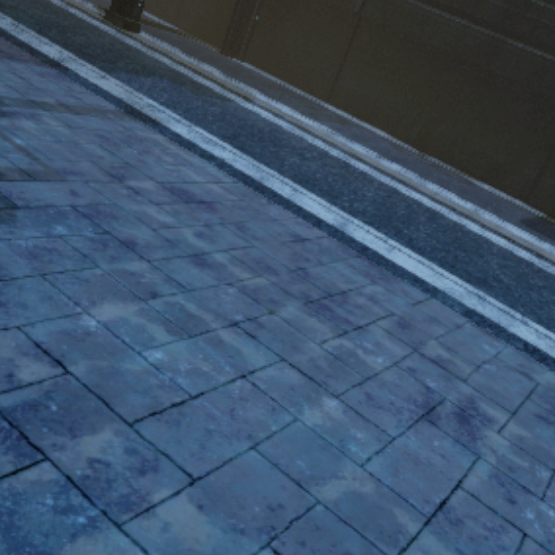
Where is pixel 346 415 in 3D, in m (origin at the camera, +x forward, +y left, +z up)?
(3.53, -0.41, -0.80)

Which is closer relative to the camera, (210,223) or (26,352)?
(26,352)

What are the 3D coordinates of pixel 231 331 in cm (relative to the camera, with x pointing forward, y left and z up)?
(393, 27, -35)

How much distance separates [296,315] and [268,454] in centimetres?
162

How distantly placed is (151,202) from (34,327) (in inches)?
94.2

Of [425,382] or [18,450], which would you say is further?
[425,382]

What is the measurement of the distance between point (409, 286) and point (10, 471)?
4.32 metres

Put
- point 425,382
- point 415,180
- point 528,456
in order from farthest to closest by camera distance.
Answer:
point 415,180 → point 425,382 → point 528,456

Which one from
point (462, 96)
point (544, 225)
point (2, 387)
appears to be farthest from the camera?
point (462, 96)

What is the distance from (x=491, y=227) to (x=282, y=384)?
24.9 ft

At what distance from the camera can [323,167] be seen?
31.1ft

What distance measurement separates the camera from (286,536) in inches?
99.9

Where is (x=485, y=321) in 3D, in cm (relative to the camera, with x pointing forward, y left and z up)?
(589, -202, -43)

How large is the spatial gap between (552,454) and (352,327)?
1628 mm

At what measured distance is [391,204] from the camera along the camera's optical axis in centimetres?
897

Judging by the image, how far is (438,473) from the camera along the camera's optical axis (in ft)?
10.9

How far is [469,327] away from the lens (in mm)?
5582

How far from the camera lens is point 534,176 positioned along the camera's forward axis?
14.4m

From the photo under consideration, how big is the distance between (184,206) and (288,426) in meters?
2.96

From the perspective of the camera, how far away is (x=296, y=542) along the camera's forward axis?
2.52m

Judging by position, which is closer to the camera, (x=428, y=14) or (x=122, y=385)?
(x=122, y=385)

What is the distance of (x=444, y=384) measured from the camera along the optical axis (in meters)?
4.34

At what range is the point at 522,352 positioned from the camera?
5.49 meters
